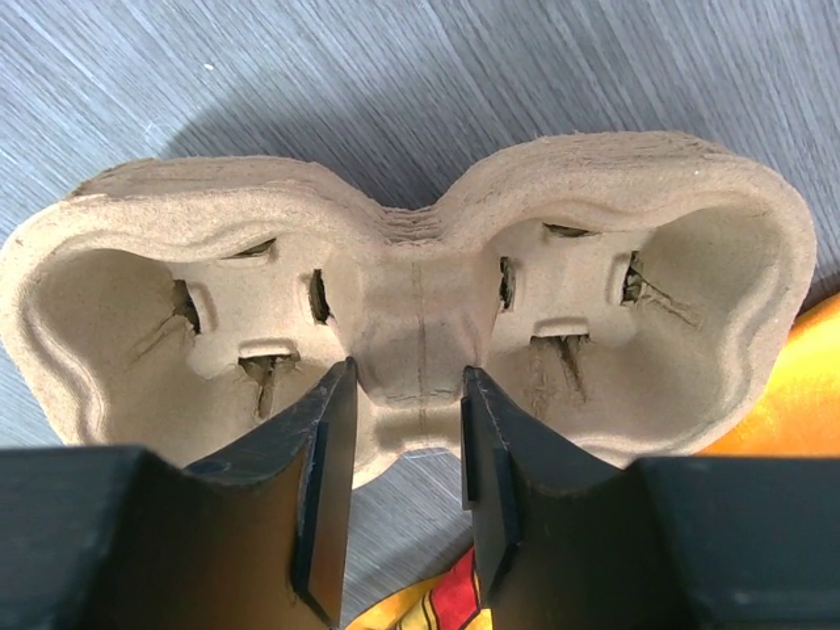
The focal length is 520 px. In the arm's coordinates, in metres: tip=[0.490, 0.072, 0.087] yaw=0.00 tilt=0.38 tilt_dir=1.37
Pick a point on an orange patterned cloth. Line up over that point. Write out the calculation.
Orange patterned cloth: pixel (794, 420)
Where the gripper would land: (412, 376)
Offset right in the image ≈ 0.175 m
Offset up in the image ≈ -0.063 m
Image right, in the arm's axes = (cos(yaw), sin(yaw)) = (cos(0.00), sin(0.00)) = (1.000, 0.000)
Image up, in the arm's axes = (-sin(yaw), cos(yaw)) = (0.000, 1.000)
Move = offset right · image right + offset up · image up = 0.175 · (1.000, 0.000) + (-0.063) · (0.000, 1.000) = (0.175, -0.063) m
Target = tip + move = (0.490, 0.072) + (0.175, -0.063) = (0.665, 0.009) m
Length of the move = √(0.175² + (-0.063)²) = 0.186 m
Lined up before moving (within 0.02 m)? 0.186 ≥ 0.02, so no
